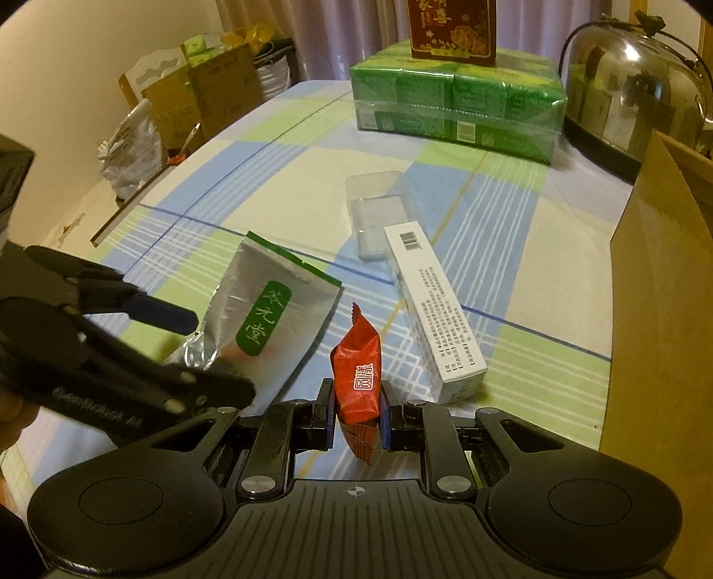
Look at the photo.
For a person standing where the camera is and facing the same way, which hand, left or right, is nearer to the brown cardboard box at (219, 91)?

left

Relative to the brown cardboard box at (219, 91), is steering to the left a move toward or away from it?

toward

